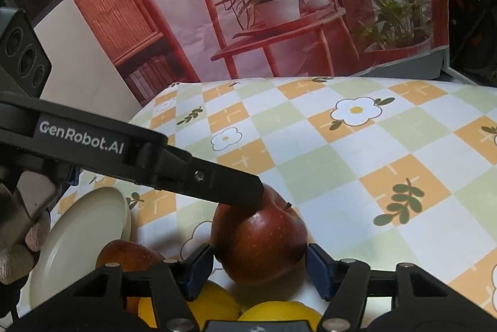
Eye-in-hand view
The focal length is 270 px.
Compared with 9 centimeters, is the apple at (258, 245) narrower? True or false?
True.

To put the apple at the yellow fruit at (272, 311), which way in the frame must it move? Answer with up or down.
Down.

